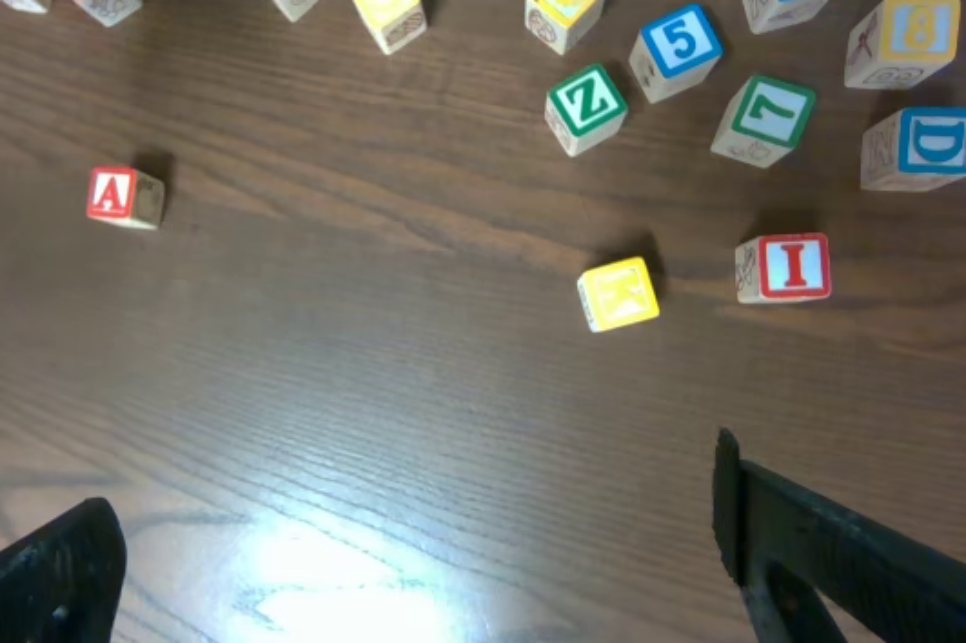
The yellow cube lies roughly 8.8 inches from the fingertips.
